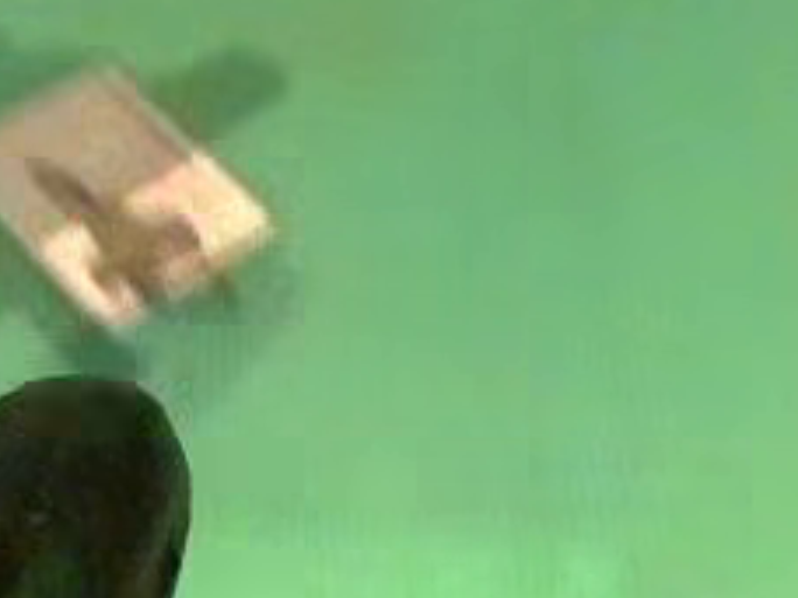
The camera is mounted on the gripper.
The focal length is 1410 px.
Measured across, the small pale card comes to 52mm.
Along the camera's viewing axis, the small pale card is 351mm out.
